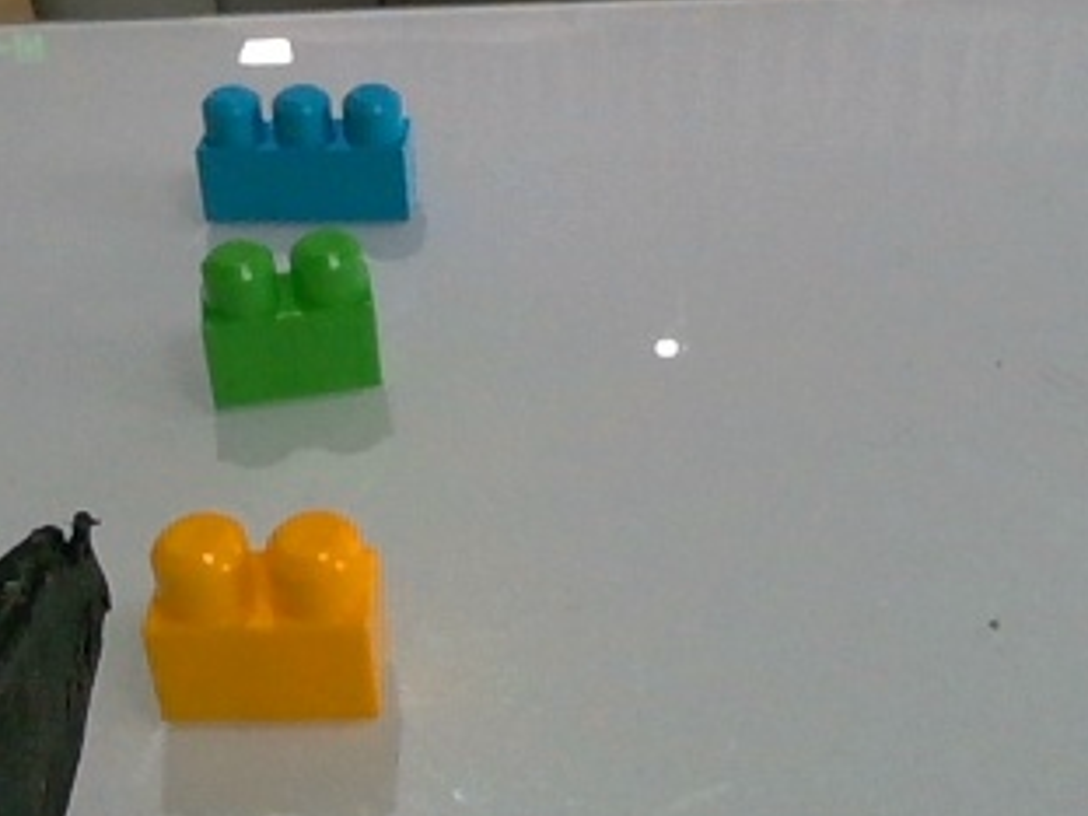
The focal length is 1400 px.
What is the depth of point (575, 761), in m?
0.387
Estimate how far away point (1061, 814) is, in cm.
36.6
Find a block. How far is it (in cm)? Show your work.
Position in the image: (260, 635)
Opposite edges: (145, 618), (383, 618)
Apparent span = 383 − 145 = 238 px
Physical span ≈ 6.5 cm
Distance from the camera = focal length × physical span / apparent span = 1400 × 6.5 / 238 = 38.2 cm
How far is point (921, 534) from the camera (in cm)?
45.7
